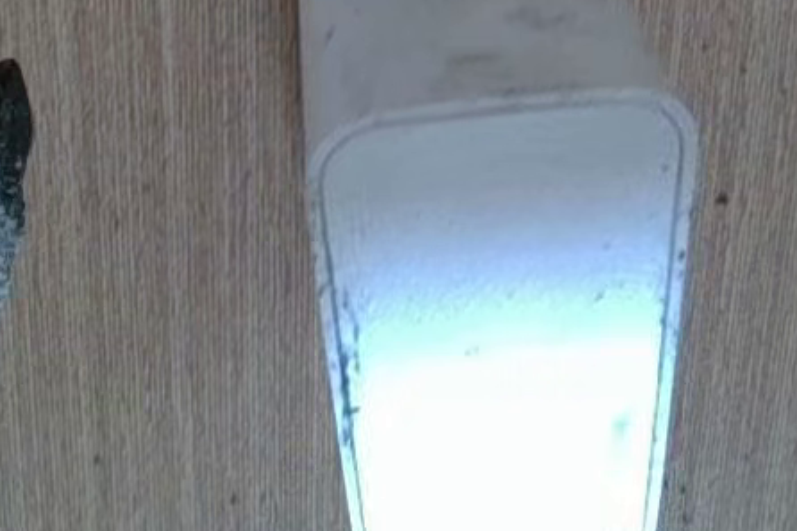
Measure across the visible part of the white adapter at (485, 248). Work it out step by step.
Physical span ≈ 2.8 cm
Edge pixels: (315, 261), (691, 234)
Span in pixels = sqrt((691 - 315)^2 + (261 - 234)^2) = 377 px
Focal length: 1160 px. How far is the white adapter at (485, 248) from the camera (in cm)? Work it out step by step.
Distance from the camera = focal length * physical span / span in pixels = 1160 * 2.8 / 377 = 8.6 cm
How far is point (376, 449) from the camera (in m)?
0.095
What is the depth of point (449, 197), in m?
0.085
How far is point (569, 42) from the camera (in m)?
0.088
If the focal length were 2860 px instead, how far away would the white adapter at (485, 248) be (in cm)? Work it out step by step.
Distance from the camera = focal length * physical span / span in pixels = 2860 * 2.8 / 377 = 21.2 cm
